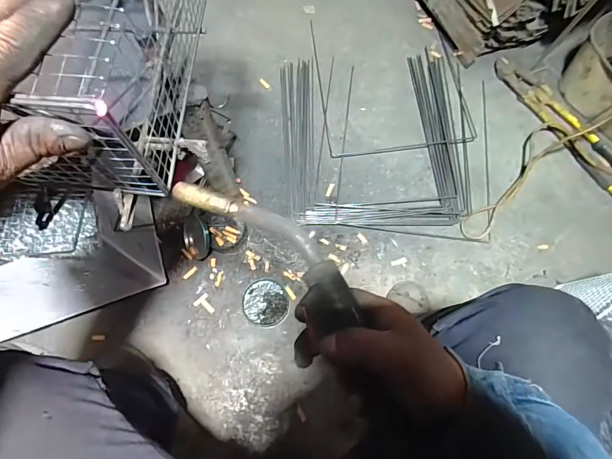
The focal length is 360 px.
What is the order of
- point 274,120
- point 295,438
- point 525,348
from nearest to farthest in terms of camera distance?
point 525,348, point 295,438, point 274,120

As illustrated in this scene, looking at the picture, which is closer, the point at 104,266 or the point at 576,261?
the point at 104,266

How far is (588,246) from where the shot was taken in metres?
0.82

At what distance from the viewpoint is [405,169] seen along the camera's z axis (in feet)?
2.81

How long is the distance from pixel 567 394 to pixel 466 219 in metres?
0.56

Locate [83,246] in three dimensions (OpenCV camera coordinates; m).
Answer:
(-0.351, 0.027, 0.573)

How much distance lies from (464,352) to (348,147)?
24.25 inches

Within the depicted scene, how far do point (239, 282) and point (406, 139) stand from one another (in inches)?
20.29

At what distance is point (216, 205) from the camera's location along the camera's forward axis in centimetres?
29.0

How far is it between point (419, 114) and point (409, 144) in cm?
8.4

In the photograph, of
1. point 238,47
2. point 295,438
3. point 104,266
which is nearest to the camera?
point 104,266

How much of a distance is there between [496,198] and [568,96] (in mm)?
308

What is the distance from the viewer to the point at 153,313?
0.77m

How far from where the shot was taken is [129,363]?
0.70 meters

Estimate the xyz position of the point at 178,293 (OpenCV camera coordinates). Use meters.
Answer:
(-0.273, 0.136, 0.777)

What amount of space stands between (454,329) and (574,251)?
24.99 inches

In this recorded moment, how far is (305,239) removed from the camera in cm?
27.9

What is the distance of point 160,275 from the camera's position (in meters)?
0.74

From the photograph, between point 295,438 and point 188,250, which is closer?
point 295,438

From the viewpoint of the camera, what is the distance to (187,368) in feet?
2.41

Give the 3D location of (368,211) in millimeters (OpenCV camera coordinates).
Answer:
(141, -39, 819)

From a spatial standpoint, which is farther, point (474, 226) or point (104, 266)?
point (474, 226)

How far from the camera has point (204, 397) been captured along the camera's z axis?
2.362 feet
